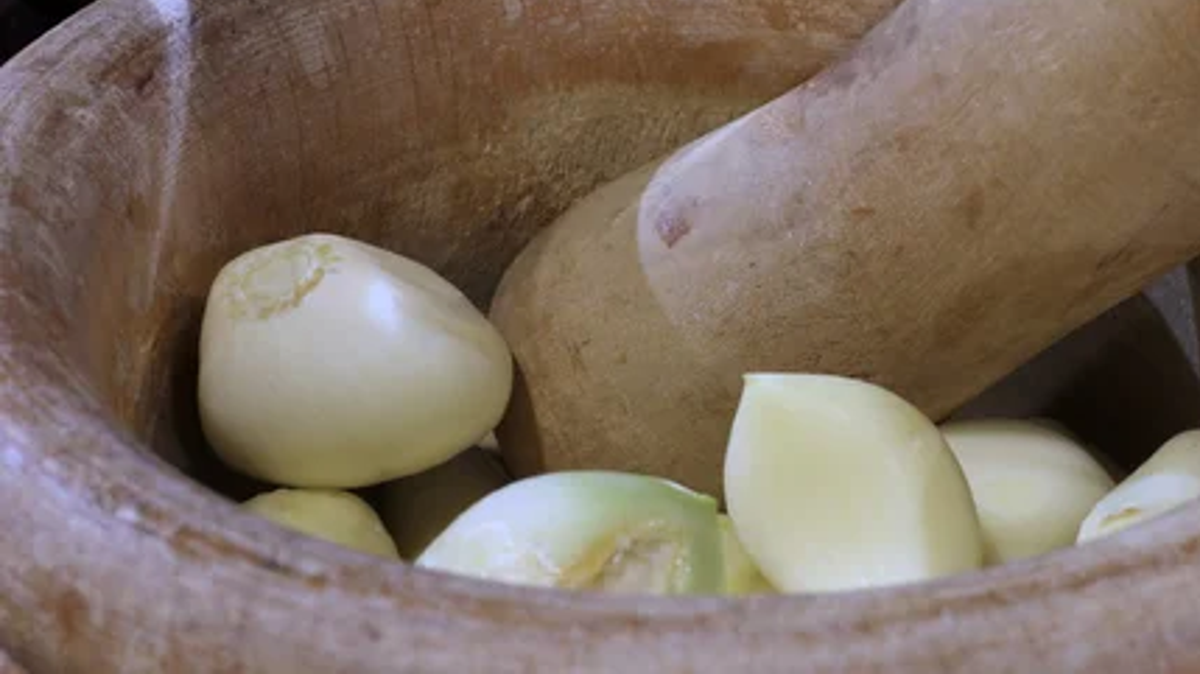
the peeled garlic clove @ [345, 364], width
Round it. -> 2 cm
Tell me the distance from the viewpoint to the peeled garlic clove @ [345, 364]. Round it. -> 21 cm
